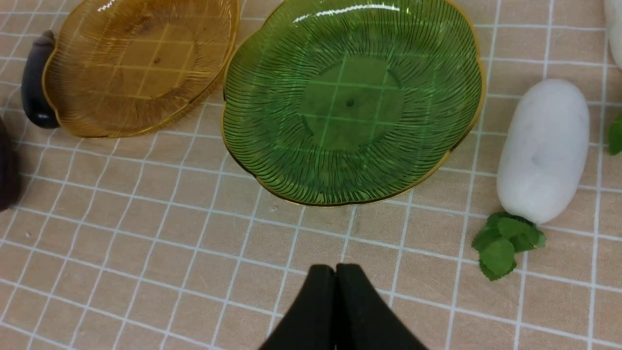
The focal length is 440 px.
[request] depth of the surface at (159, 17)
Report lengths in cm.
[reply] 54.5 centimeters
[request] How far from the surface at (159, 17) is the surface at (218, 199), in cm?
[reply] 26.5 centimeters
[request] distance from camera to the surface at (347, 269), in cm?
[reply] 10.9 centimeters
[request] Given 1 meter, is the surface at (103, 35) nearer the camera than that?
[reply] yes
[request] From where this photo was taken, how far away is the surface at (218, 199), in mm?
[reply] 432 millimeters
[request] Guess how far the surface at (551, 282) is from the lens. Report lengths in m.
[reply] 0.331 meters
